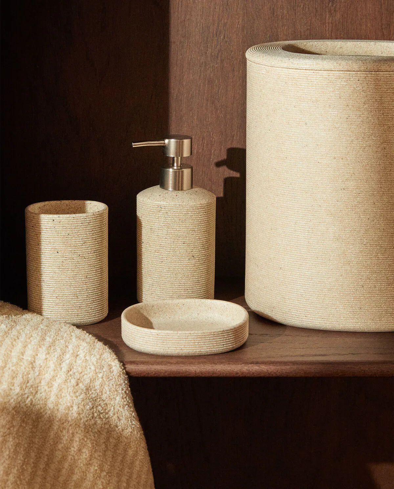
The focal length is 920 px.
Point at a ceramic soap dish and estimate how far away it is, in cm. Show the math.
Pixel: (185, 327)
Endpoints: (121, 328), (247, 326)
Span in the image = sqrt((247 - 121)^2 + (328 - 326)^2) = 126 px
Actual span ≈ 11.7 cm
Depth = focal length * actual span / span in the image = 920 * 11.7 / 126 = 85.4 cm
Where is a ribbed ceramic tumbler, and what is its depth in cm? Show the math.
Pixel: (68, 260)
Endpoints: (63, 200), (72, 324)
Span in the image = sqrt((72 - 63)^2 + (324 - 200)^2) = 124 px
Actual span ≈ 11.7 cm
Depth = focal length * actual span / span in the image = 920 * 11.7 / 124 = 86.8 cm
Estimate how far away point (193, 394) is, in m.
1.092
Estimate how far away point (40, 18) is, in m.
0.954
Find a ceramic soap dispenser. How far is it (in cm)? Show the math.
Pixel: (175, 231)
Endpoints: (175, 134), (175, 297)
Span in the image = 297 - 134 = 163 px
Actual span ≈ 16.0 cm
Depth = focal length * actual span / span in the image = 920 * 16.0 / 163 = 90.3 cm
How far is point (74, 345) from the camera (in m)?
0.814
